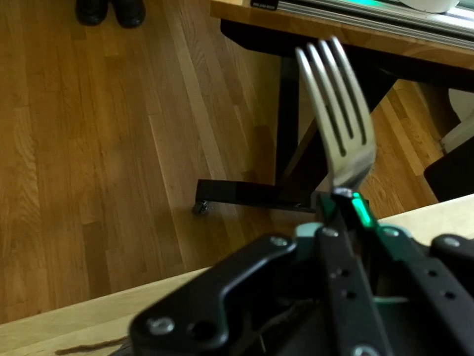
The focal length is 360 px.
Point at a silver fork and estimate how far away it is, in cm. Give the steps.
Location: (339, 105)
Edge pixels: (316, 120), (367, 106)
Size in pixels = sqrt((367 - 316)^2 + (120 - 106)^2) = 53 px
Actual size: about 2.1 cm
Depth = focal length * actual size / size in pixels = 360 * 2.1 / 53 = 14.3 cm
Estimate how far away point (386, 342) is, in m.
0.07
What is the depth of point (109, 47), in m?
1.50
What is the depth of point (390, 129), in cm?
161.6
